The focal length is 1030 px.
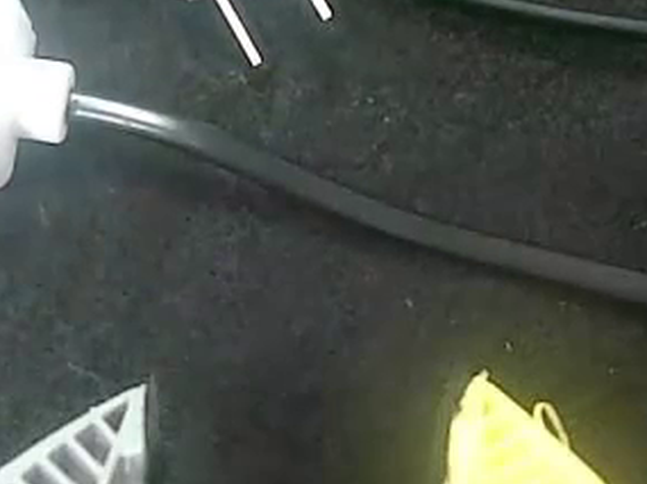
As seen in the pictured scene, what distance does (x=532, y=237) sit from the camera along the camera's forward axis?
0.165 m

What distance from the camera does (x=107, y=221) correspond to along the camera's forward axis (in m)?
0.158

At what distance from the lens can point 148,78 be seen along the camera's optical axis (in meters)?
0.163

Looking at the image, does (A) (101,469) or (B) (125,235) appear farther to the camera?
(B) (125,235)

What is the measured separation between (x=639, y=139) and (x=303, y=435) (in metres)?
0.072

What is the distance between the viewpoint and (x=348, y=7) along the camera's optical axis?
168 mm

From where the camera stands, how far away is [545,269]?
16.4 centimetres

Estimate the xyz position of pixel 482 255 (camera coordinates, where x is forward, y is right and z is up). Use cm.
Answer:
(16.4, 2.5, -0.2)

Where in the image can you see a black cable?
(468, 251)

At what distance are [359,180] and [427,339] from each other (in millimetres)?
27

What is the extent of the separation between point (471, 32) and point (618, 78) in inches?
0.98

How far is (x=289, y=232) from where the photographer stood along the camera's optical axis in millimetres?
161

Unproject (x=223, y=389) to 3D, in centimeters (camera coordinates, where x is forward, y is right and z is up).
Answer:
(15.6, -1.5, -2.2)

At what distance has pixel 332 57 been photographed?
167mm

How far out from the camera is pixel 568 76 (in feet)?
0.558

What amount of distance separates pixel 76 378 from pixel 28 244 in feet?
0.072

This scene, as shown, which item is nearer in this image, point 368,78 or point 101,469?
point 101,469
